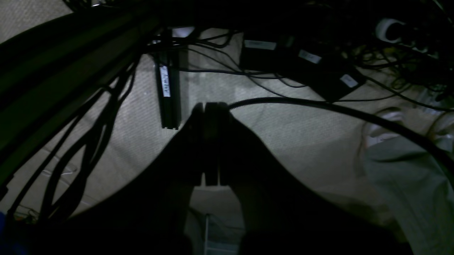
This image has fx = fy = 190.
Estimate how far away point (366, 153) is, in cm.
70.7
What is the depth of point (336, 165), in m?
0.800
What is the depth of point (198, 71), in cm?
59.5
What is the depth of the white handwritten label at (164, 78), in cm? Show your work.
Actual size ≈ 9.6 cm
Edges: (163, 66), (167, 97)
Size in pixels = √((167 - 163)² + (97 - 66)²) = 31 px
Distance from the camera = focal length · actual size / size in pixels = 190 · 9.6 / 31 = 58.8 cm
